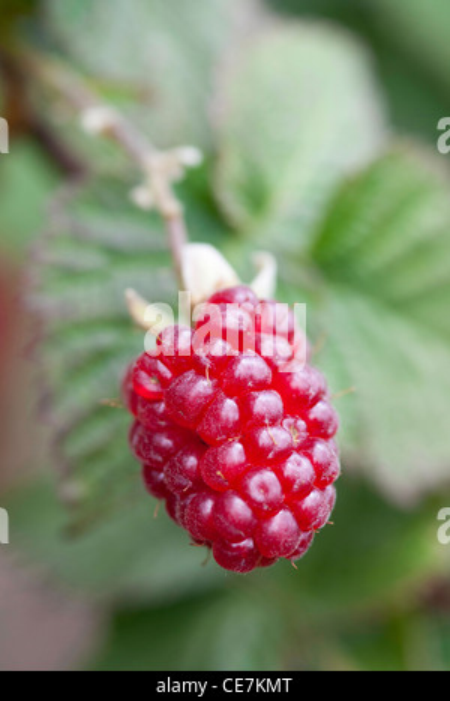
The distance between the camera and the green leaf at (x=101, y=329) comes out to 18.3 centimetres.
The red bramble fruit is roughly 2.1 centimetres across.
The distance of the green leaf at (x=101, y=329) from the red bramble fruit at (x=237, y=433) is about 4.8 centimetres.
